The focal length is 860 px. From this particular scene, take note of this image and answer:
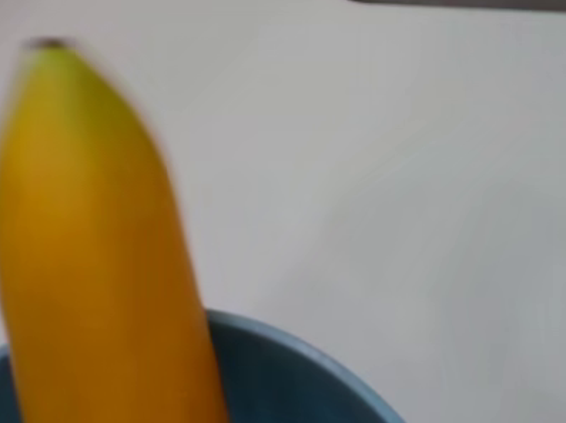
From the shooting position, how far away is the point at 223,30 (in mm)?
571

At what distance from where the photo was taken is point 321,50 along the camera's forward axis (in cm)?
52.7

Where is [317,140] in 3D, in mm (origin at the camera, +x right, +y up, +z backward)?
(19, 39, -474)

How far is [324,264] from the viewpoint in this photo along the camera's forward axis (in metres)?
0.415

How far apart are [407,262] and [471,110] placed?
0.339ft

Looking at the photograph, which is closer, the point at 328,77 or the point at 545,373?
the point at 545,373

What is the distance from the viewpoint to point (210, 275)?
16.93 inches

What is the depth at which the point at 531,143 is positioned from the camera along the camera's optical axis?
0.431 m

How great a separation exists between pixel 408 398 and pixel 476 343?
1.47 inches

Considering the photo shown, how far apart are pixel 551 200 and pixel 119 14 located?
0.354 metres

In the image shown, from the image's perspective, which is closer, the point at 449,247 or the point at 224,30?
the point at 449,247

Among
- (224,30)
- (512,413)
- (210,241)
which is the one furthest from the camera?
(224,30)

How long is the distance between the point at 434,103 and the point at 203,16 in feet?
0.651

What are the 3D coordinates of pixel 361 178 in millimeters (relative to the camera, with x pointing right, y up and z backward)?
(41, 17, -446)

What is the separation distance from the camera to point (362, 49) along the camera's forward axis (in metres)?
0.517

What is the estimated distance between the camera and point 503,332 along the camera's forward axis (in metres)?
0.365

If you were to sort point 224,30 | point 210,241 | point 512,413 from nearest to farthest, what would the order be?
point 512,413 → point 210,241 → point 224,30

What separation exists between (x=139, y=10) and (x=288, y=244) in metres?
0.271

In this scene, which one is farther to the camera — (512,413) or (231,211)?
(231,211)

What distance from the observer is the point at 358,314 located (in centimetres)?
39.0

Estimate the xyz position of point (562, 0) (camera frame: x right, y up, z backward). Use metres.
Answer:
(0.171, 0.129, -0.532)

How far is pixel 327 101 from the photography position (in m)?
0.494

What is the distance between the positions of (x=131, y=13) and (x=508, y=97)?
0.292m
